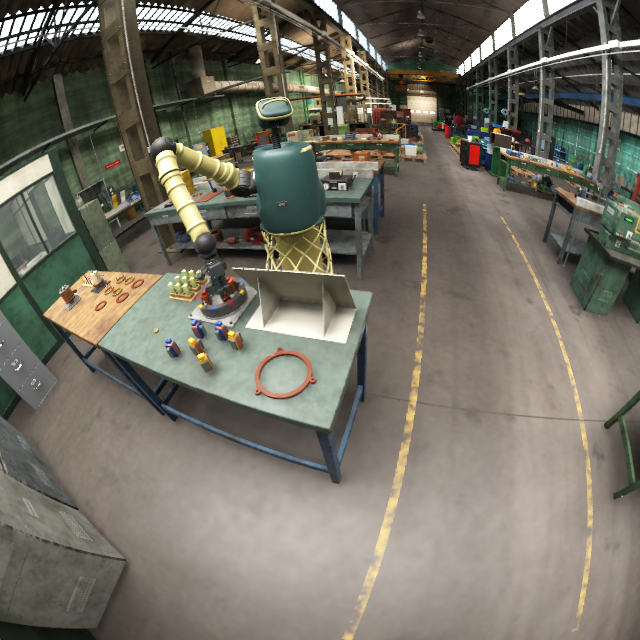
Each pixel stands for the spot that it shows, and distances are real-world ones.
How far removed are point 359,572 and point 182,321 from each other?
1525 millimetres

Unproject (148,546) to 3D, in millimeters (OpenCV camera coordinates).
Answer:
(-1037, 1369, 1024)

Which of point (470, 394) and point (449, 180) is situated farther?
point (449, 180)

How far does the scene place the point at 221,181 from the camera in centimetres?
118.5

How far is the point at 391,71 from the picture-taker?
2176.3 centimetres

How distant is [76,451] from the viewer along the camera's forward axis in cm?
146.8

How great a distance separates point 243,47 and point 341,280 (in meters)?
14.073

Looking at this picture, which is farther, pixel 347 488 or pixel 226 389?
pixel 347 488

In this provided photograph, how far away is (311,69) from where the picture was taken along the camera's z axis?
1436.6 cm

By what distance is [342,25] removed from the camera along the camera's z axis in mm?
8471

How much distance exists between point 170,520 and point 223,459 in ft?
1.815

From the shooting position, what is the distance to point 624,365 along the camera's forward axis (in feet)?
4.625

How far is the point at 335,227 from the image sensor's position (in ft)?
12.036

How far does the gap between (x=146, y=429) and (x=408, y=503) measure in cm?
183.7

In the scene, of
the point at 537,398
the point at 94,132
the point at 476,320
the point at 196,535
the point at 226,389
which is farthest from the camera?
the point at 94,132

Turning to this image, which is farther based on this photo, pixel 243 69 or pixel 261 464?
pixel 243 69

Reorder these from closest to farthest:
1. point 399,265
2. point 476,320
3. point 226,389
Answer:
point 226,389, point 476,320, point 399,265

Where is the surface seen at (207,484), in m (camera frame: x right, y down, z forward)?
(-0.683, 0.998, 1.365)

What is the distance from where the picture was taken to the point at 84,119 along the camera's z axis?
4.110 m

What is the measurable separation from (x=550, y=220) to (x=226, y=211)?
4.284 meters

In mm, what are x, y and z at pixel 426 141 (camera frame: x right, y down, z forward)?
(5378, -9014, 11133)

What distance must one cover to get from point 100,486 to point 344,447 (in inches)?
71.30

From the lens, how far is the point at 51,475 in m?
1.219
